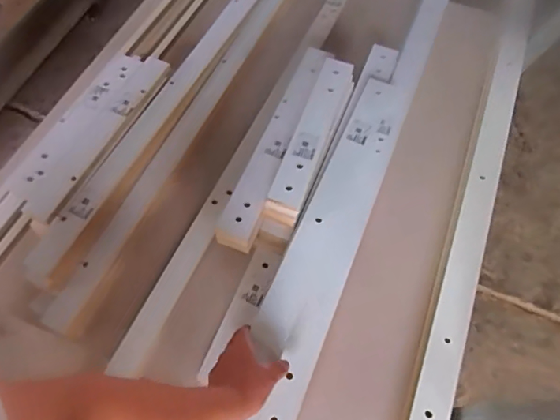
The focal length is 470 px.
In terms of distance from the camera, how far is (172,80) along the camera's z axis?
93.1 centimetres

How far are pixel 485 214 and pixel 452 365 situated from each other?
0.309 metres

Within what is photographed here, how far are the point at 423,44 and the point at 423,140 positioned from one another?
259mm

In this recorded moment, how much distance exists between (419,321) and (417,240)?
0.153 meters

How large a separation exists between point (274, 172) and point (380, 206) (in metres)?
0.219

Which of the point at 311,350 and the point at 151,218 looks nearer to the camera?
the point at 311,350

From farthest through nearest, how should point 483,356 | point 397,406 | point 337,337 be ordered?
point 483,356 → point 337,337 → point 397,406

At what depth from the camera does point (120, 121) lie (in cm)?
85.9

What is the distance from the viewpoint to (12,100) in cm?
170.8

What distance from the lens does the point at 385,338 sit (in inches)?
31.38

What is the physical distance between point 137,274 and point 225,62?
51.7 centimetres

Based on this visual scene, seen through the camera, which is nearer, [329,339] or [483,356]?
[329,339]

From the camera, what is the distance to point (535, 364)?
139.4cm

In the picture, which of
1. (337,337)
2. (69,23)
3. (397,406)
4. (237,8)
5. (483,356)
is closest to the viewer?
(397,406)

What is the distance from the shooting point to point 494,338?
1.404m

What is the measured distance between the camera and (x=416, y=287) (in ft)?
2.711

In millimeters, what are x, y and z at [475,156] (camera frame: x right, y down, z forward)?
(400, -109, 971)

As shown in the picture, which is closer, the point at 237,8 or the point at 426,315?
the point at 426,315

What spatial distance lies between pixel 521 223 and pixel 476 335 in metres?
0.446

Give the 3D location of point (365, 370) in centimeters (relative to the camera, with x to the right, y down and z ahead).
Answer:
(14.2, 26.7, 77.8)

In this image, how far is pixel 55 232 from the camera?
77.2cm

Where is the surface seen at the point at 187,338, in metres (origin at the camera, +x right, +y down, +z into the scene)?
(-0.163, 0.225, 0.810)

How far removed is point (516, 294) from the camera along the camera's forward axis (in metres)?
1.478
